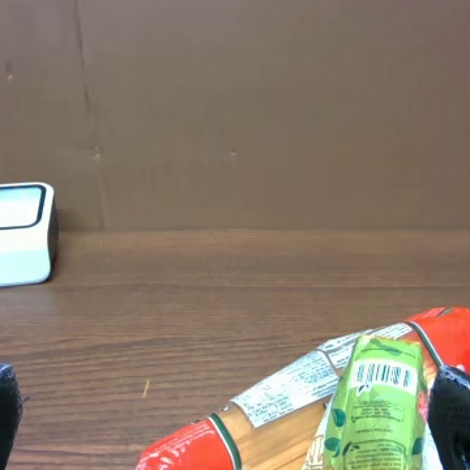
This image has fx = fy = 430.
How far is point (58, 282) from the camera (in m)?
0.505
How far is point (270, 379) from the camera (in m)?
0.278
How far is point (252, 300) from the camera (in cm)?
46.8
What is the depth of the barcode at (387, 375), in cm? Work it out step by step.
Real span ~ 3.5 cm
Opposite edges: (352, 372), (417, 379)
Apparent span = sqrt((417 - 352)**2 + (379 - 372)**2) = 65 px
Depth = focal length * real span / apparent span = 430 * 3.5 / 65 = 23.2 cm
